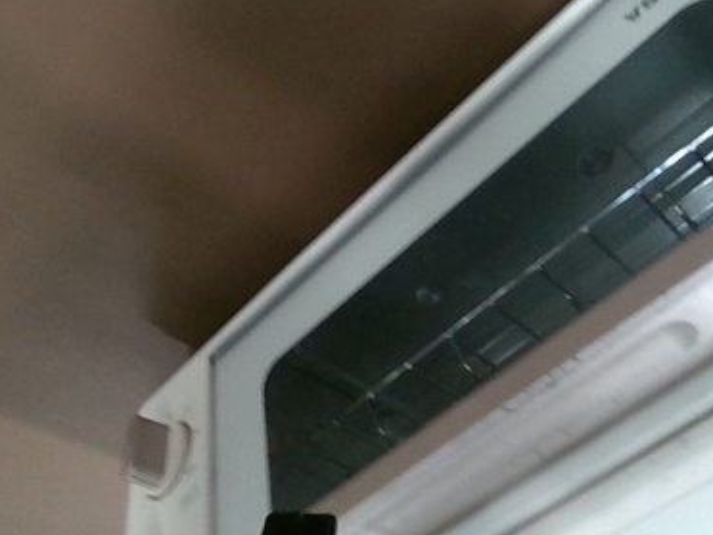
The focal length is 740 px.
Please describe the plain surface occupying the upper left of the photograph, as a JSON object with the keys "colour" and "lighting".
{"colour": "brown", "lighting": "dim, with shadows"}
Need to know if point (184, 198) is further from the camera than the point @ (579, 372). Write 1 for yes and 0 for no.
1
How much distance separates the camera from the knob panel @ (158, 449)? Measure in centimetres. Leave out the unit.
33.5
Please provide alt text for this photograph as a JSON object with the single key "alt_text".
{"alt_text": "A tilted close-up of a white appliance with a dark glass window, a wire rack inside and a knob at the lower left."}
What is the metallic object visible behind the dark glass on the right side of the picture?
A wire rack
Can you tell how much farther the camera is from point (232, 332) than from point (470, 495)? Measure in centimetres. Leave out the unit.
16.2
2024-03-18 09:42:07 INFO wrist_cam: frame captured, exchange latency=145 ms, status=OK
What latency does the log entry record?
The log entry records a latency of 145 ms.
